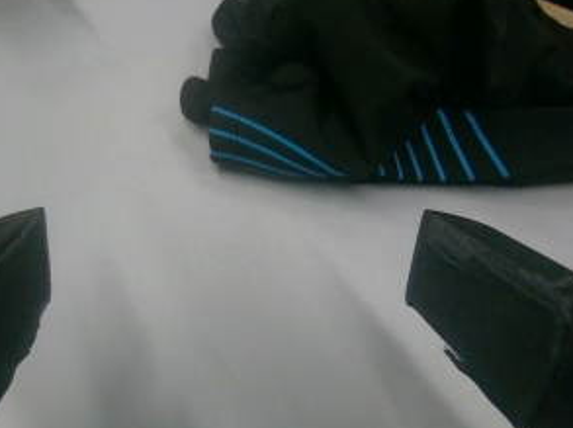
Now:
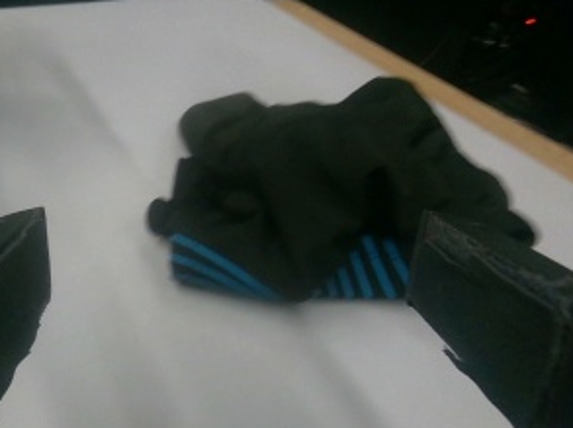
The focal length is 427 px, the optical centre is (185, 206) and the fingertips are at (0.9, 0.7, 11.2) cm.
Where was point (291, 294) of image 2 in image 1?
[354, 171]
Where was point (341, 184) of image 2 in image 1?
[417, 27]
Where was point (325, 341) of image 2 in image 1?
[393, 228]
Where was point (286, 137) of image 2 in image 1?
out of view
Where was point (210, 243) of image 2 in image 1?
[254, 116]
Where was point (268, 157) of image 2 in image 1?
[326, 5]
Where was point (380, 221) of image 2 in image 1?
[465, 78]
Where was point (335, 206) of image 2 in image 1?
[409, 56]
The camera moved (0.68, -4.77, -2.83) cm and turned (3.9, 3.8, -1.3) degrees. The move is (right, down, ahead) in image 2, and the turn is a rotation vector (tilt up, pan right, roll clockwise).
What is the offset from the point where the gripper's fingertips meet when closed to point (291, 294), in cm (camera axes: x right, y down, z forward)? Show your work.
Match in image 1: (354, 171)
Lens distortion: small
Without the rotation = (354, 171) rotated by (-3.9, -3.8, 1.3) degrees = (322, 204)
Disparity in y = 204 - 294 = -90 px
Pixels from centre = 204 - 206 = -2 px
Depth = (focal length * move down - pixels from centre * move ahead) / disparity = (427 * (-4.77) - (-2) * (-2.83)) / (-90) = (-2036.79 - 5.66) / (-90) = -2042.45 / (-90) = 22.7 cm
Right of the camera = (x - centre x) * depth / focal length = (291 - 185) * 22.7 / 427 = 5.6 cm
Down from the camera = (y - centre y) * depth / focal length = (294 - 206) * 22.7 / 427 = 4.7 cm
From the fingertips = (right, down, depth) - fingertips = (5.6, 4.7, 22.7) - (0.9, 0.7, 11.2) = (4.7, 4.0, 11.5) cm
Between the fingers? no
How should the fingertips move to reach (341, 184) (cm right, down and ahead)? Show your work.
Match in image 1: (417, 27)
Lens distortion: small
Without the rotation = (417, 27) rotated by (-3.9, -3.8, 1.3) degrees = (380, 70)
Disparity in y = 70 - 184 = -114 px
Pixels from centre = 70 - 206 = -136 px
Depth = (focal length * move down - pixels from centre * move ahead) / disparity = (427 * (-4.77) - (-136) * (-2.83)) / (-114) = (-2036.79 - 384.88) / (-114) = -2421.67 / (-114) = 21.2 cm
Right of the camera = (x - centre x) * depth / focal length = (341 - 185) * 21.2 / 427 = 7.7 cm
Down from the camera = (y - centre y) * depth / focal length = (184 - 206) * 21.2 / 427 = -1.1 cm
From the fingertips = (right, down, depth) - fingertips = (7.7, -1.1, 21.2) - (0.9, 0.7, 11.2) = (6.8, -1.8, 10.0) cm
Between the fingers? no
